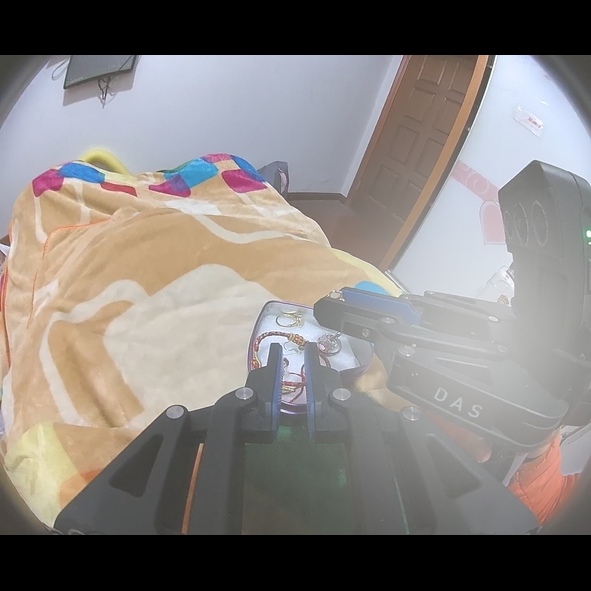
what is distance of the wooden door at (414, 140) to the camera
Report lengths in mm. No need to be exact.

about 1315 millimeters

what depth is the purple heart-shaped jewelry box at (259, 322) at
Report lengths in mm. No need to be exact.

about 177 millimeters

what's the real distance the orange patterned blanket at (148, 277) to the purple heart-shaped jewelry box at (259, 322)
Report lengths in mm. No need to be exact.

about 129 millimeters

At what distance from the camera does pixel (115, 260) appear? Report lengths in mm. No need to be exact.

about 187 millimeters

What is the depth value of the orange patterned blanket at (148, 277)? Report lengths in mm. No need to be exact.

about 196 millimeters

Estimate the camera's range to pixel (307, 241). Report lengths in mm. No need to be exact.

about 335 millimeters

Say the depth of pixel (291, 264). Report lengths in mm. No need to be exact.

about 278 millimeters

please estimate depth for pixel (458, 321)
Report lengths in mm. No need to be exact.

about 112 millimeters

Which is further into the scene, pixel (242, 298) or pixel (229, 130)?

pixel (229, 130)

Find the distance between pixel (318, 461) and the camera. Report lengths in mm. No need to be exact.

about 130 millimeters

